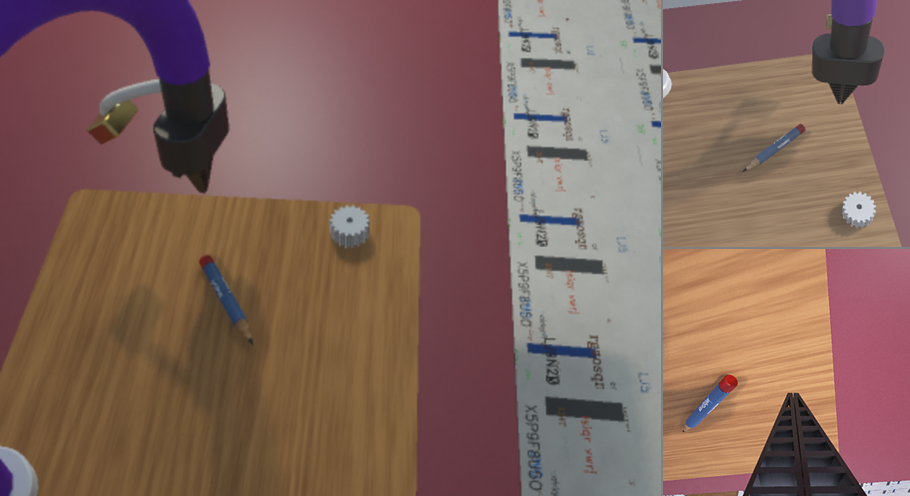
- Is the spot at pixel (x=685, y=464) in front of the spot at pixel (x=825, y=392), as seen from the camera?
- No.
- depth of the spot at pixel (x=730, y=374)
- Around 6.8 inches.
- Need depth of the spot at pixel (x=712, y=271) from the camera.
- Around 4.5 inches.
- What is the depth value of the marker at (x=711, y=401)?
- Around 6.9 inches.
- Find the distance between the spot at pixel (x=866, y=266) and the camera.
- Around 4.5 inches.
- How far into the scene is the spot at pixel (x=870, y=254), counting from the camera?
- Around 4.4 inches.
